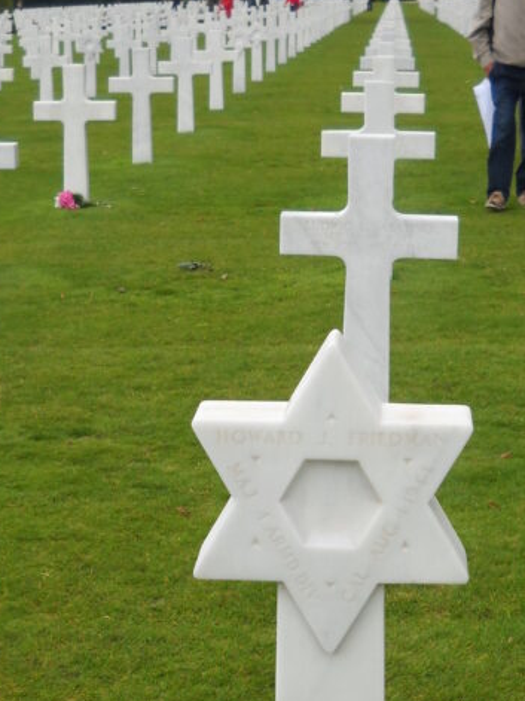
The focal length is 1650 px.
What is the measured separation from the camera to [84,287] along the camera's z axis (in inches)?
372

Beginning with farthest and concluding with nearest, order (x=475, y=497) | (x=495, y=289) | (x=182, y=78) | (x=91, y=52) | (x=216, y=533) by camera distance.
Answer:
(x=91, y=52) > (x=182, y=78) > (x=495, y=289) > (x=475, y=497) > (x=216, y=533)

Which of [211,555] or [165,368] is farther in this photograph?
[165,368]

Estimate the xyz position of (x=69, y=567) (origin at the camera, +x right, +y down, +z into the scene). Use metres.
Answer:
(-0.61, 0.68, 5.16)

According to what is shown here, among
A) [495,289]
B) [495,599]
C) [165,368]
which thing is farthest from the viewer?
[495,289]

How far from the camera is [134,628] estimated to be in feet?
15.3

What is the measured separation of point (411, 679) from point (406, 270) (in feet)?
18.9

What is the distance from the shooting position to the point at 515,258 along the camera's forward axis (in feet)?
32.8

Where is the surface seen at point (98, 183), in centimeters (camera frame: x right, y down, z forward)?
(-132, -134, 1362)

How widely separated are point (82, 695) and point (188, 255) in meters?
6.32

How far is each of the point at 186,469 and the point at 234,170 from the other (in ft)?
27.6

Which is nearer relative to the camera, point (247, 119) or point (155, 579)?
point (155, 579)

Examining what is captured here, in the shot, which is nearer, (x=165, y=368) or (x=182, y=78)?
(x=165, y=368)

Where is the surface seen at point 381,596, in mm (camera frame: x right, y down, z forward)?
(199, 410, 2740)

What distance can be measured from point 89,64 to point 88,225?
36.1 ft

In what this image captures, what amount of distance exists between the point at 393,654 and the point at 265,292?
4874 millimetres

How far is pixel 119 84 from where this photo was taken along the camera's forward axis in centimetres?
1463

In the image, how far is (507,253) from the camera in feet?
33.3

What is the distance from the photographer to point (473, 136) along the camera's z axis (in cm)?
1619

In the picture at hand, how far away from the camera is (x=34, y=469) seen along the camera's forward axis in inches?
242

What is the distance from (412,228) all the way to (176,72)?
40.1 ft

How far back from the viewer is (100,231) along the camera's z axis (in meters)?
11.3

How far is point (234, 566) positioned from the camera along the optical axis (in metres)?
2.75
